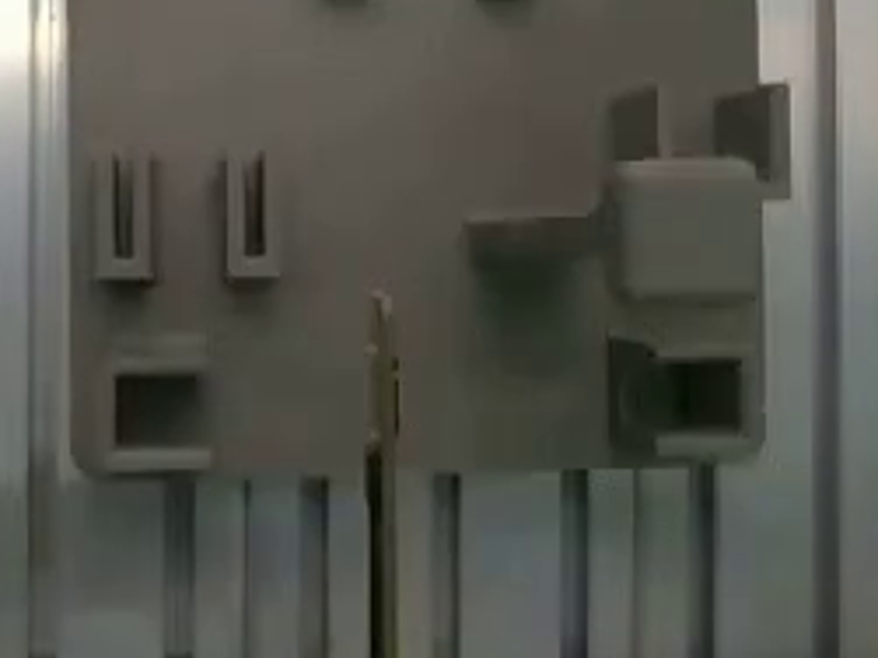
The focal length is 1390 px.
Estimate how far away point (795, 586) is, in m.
0.424
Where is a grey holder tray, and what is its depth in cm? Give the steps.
Pixel: (414, 5)
Edge pixels: (71, 108), (785, 108)
Size in the image = 785 - 71 = 714 px
Real size ≈ 20.1 cm
Distance = focal length × real size / size in the image = 1390 × 20.1 / 714 = 39.1 cm
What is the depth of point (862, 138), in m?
0.431
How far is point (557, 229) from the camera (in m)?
0.321
